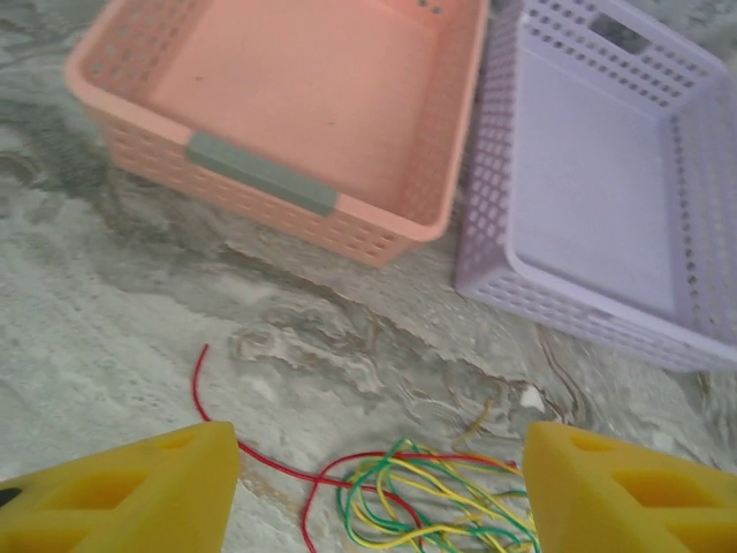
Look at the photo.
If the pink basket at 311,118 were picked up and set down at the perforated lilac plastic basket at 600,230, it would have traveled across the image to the right.
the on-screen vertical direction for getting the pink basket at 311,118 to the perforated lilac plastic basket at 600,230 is down
